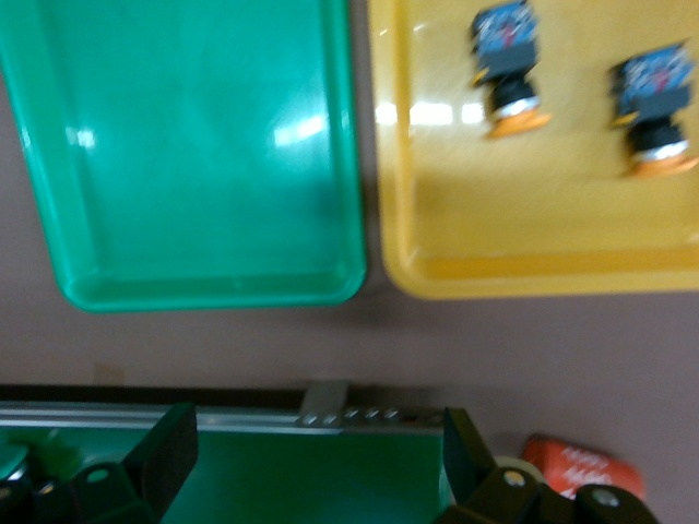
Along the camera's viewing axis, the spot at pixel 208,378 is 14.9 inches out.
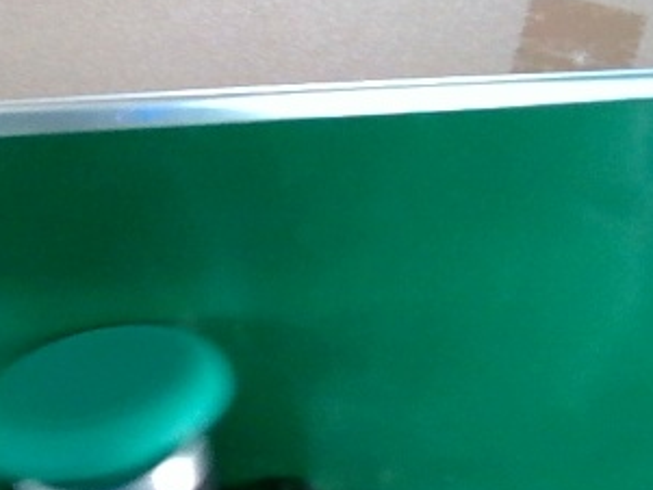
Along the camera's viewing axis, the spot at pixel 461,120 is 5.6 inches out.
